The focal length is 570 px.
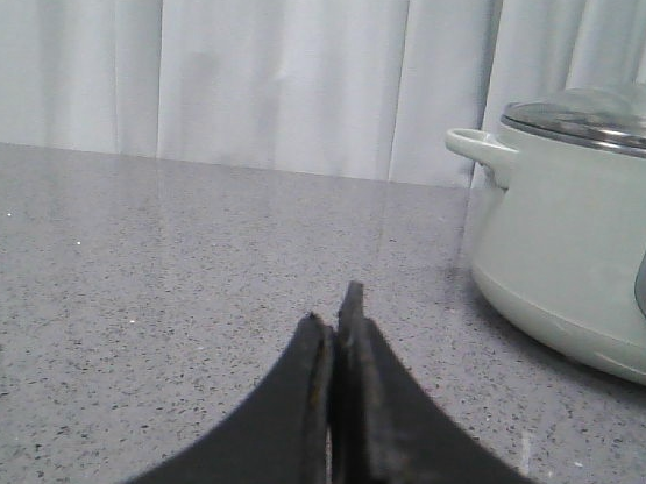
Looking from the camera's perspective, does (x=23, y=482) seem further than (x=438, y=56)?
No

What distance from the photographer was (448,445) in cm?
6.7

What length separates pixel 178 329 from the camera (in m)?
0.35

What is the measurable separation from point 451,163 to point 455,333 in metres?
0.45

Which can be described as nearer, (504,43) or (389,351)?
(389,351)

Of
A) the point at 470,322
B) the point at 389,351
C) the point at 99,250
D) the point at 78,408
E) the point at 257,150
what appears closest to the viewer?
the point at 389,351

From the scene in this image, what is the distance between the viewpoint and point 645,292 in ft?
0.92

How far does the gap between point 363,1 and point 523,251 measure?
19.14 inches

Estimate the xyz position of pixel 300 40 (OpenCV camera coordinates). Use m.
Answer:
(-0.028, -0.259, 0.730)

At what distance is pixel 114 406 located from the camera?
10.74 inches

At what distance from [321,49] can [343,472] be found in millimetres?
705

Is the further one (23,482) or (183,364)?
(183,364)

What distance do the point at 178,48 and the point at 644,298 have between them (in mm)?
621

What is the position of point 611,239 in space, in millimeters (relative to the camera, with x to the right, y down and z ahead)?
(148, -2, 289)

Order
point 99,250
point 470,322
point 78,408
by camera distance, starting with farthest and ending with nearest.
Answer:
1. point 99,250
2. point 470,322
3. point 78,408

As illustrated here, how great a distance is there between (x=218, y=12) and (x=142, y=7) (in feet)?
0.30

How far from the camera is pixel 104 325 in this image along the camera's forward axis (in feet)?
1.13

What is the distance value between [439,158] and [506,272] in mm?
451

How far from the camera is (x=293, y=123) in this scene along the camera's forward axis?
76.9cm

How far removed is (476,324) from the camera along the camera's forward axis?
380 mm

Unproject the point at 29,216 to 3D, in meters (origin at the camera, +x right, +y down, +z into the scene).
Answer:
(-0.261, -0.023, 0.522)

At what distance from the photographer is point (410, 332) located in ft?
1.19

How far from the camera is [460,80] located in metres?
0.74
